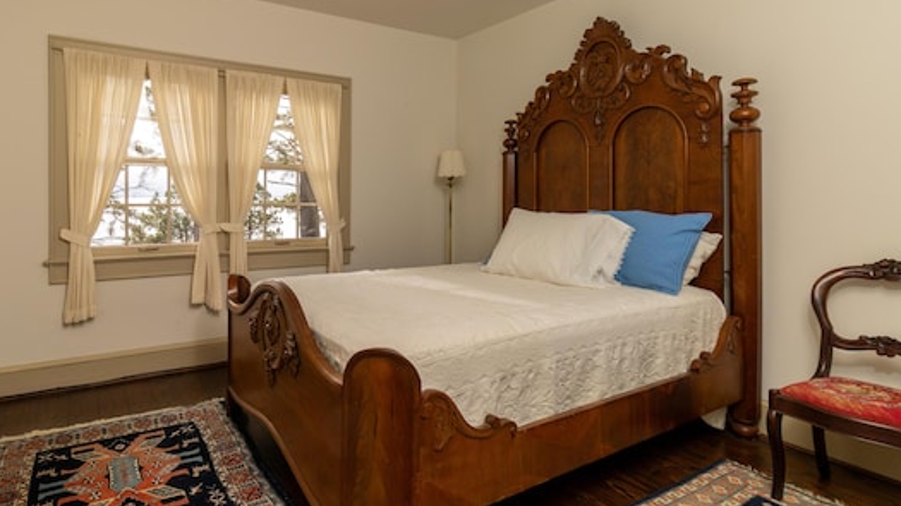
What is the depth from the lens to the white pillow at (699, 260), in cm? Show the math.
Edge pixels: (714, 232), (685, 285)
Real size parallel to the image plane ≈ 31.8 cm
Size in pixels = √((714 − 685)² + (285 − 232)²) = 60 px
Focal length ≈ 500 px
Distance = focal length × real size / size in pixels = 500 × 31.8 / 60 = 265.0 cm
